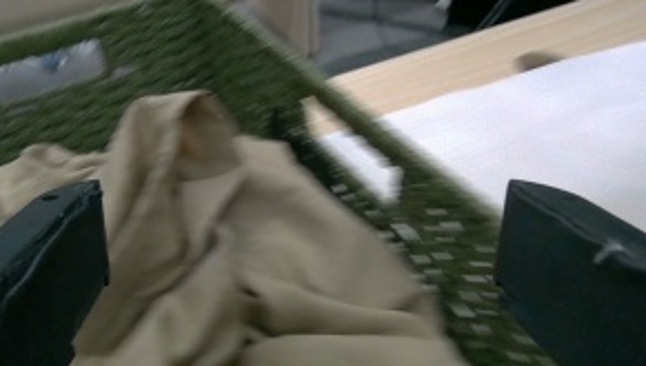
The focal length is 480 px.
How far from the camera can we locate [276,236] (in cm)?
21.5

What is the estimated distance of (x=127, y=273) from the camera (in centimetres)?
17.9

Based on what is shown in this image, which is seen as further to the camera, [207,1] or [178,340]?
[207,1]

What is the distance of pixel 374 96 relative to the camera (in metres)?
0.43

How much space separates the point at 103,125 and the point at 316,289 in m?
0.24

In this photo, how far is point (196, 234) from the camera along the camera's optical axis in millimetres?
196

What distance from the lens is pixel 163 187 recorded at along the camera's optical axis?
0.19 m

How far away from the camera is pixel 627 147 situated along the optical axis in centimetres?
38.6

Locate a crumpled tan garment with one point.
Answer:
(238, 280)

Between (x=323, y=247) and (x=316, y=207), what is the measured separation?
0.063ft

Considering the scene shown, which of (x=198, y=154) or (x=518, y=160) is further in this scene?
(x=518, y=160)

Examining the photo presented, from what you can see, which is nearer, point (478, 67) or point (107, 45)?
point (107, 45)

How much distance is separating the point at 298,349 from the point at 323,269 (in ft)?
0.12

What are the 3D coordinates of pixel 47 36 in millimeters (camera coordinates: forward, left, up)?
(313, 192, 102)

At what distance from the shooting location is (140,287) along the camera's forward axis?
0.601 feet

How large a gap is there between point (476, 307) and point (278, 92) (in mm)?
163

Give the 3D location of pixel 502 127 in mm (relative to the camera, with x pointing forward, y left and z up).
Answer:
(396, -139, 44)

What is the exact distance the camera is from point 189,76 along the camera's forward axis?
370mm
